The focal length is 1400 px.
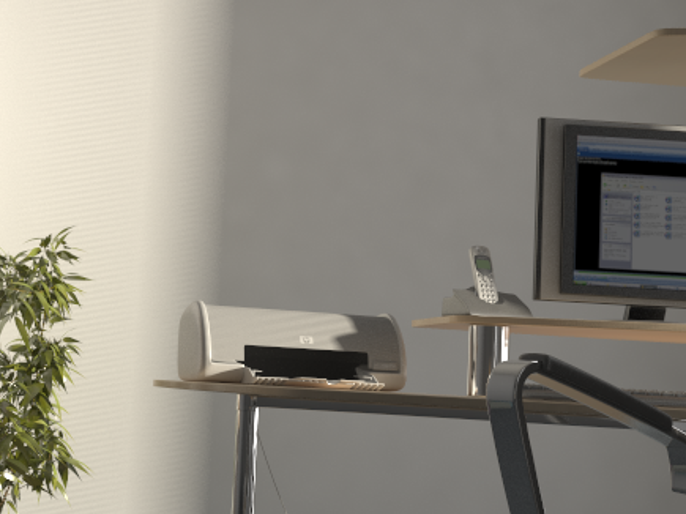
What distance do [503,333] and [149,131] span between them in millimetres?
1884

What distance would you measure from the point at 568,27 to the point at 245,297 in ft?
4.58

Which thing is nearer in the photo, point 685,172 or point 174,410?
point 685,172

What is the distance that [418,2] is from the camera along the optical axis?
4557mm

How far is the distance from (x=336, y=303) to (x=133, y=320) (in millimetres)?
643

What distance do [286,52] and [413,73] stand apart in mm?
421

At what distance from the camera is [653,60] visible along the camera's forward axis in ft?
9.95

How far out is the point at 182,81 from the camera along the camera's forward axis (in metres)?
4.36

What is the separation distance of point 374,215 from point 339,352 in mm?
1610

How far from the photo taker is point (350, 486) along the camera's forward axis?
4.38 metres

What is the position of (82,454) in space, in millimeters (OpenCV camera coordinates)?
(-789, 602, 4204)

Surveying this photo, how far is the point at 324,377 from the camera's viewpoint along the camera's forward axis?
2817mm

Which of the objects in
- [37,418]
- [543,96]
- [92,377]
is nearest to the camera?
[37,418]

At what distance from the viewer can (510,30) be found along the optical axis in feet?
15.2

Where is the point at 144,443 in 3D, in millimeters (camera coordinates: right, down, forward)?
(-607, 571, 4247)

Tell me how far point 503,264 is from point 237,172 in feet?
2.97

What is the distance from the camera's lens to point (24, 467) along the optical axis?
345cm

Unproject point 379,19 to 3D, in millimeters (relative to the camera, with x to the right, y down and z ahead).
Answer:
(115, -765, 4524)

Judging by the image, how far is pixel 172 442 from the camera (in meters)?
4.27

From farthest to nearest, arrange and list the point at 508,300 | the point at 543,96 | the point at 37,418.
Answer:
the point at 543,96, the point at 37,418, the point at 508,300

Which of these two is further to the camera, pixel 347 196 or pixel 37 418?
pixel 347 196

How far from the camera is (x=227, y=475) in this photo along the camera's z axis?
430cm
